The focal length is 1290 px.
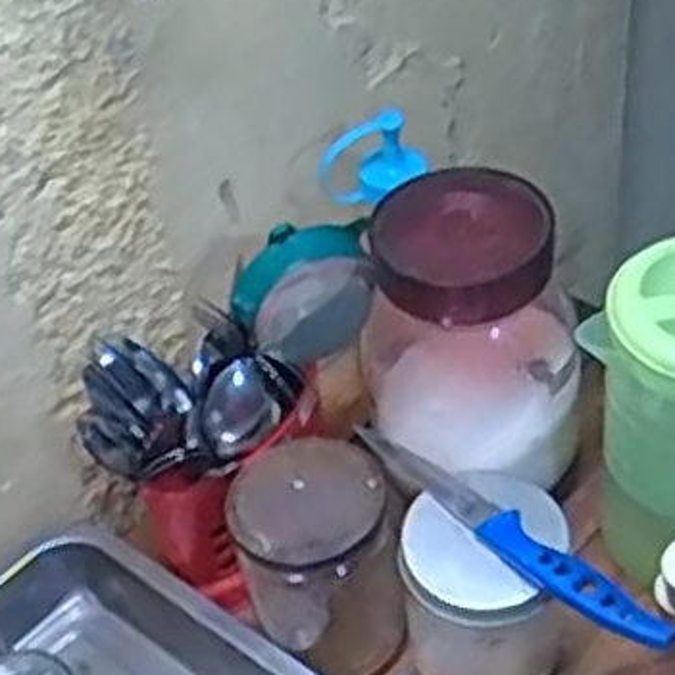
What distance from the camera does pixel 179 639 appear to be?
2.490 feet

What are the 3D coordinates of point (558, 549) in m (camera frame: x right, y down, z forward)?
(0.114, 0.109, 0.656)

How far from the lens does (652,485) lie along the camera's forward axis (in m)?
0.693

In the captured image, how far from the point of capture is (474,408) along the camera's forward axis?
771 millimetres

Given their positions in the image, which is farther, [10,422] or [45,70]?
[10,422]

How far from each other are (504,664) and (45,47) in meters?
0.403

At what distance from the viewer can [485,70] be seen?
931 millimetres

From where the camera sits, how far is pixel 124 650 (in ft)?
2.534

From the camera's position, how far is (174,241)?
0.779m

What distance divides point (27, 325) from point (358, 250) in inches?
7.34

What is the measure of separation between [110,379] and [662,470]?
0.308m

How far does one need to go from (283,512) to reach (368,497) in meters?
0.044

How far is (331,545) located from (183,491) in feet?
0.334

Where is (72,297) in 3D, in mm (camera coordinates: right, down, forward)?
(-148, -23, 744)

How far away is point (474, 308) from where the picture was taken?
0.707 meters

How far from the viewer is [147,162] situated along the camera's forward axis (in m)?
0.738

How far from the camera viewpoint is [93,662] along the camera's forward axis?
77.1cm

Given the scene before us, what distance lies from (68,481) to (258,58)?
0.929 ft

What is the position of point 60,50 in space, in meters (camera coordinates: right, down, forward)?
(-0.137, -0.144, 0.662)
